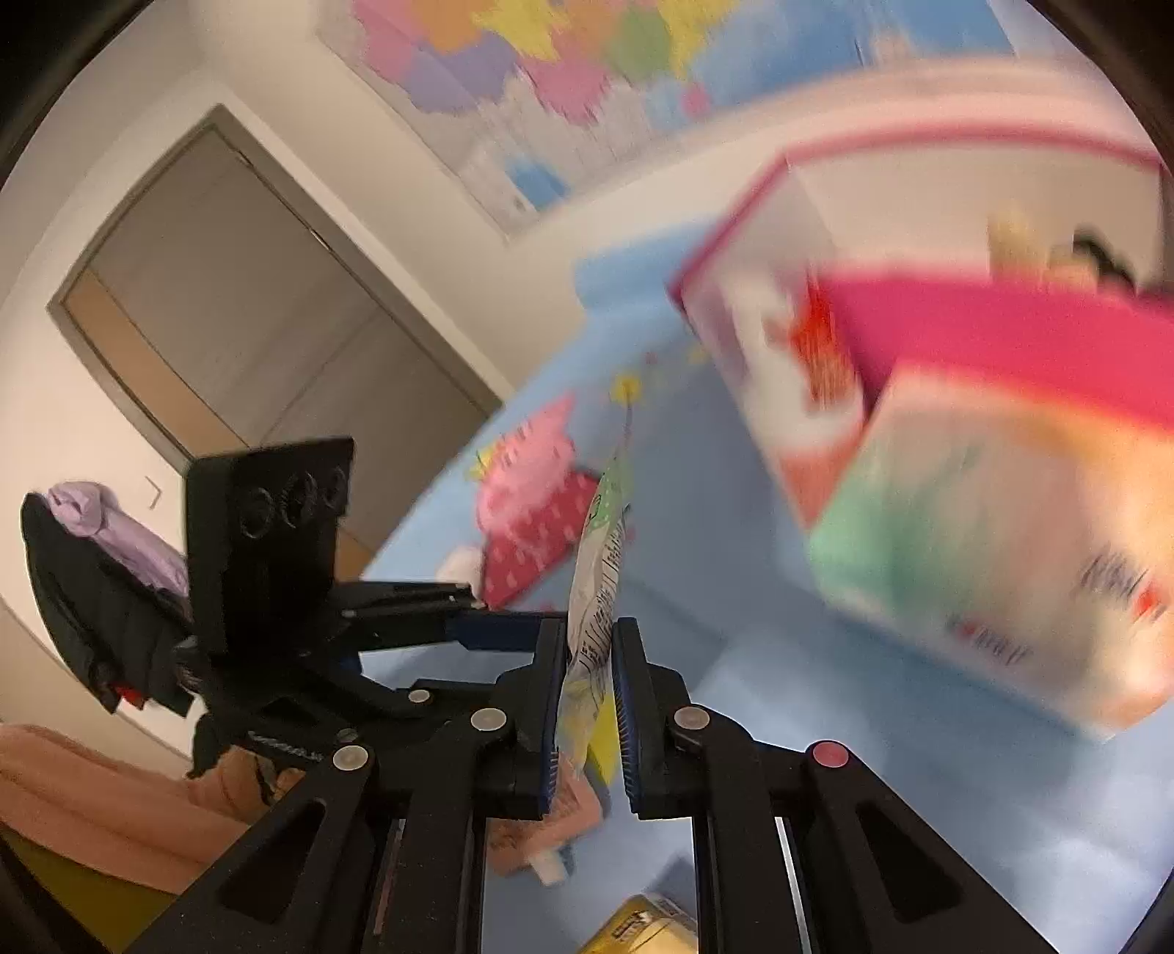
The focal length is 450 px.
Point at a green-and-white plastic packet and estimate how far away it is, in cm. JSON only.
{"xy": [588, 647], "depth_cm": 11.3}
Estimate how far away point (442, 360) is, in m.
1.351
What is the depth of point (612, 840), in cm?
14.6
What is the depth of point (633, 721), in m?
0.079
